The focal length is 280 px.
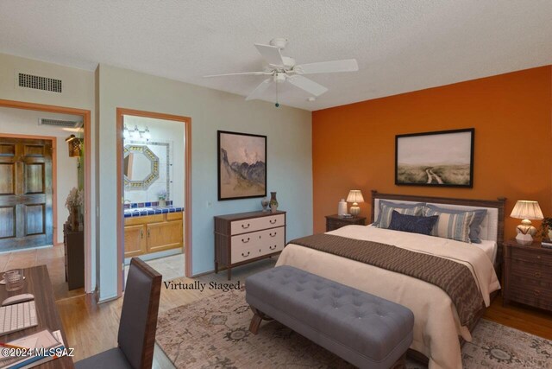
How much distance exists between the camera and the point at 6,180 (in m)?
5.62

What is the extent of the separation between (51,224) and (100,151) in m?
4.09

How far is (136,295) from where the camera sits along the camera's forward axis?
56.7 inches

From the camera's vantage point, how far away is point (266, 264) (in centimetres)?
454

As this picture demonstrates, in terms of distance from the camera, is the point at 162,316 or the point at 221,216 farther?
the point at 221,216

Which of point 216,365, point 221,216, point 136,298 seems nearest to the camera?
point 136,298

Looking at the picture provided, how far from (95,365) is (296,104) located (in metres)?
4.54

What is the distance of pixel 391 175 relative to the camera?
450 centimetres

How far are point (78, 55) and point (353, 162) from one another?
4141 millimetres

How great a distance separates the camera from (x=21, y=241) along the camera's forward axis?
572 cm

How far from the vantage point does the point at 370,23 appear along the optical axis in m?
2.31

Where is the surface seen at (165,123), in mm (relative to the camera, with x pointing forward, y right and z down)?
(5453, -2165, -1196)

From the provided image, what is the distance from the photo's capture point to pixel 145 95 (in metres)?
3.49

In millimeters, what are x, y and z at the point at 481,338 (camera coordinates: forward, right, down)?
(2521, 1858, 1387)

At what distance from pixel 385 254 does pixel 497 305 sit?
5.36ft

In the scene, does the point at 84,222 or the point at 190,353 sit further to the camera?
the point at 84,222

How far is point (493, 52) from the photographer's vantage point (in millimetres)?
2824

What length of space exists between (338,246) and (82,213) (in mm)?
3377

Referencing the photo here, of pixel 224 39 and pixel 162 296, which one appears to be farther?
pixel 162 296

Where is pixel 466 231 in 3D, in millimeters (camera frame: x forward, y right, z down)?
(3332, 2270, 556)

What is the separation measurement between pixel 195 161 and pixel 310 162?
2522 mm

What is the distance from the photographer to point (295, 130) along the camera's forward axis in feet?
17.6

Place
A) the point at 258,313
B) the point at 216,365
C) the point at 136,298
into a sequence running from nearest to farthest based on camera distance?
the point at 136,298 → the point at 216,365 → the point at 258,313
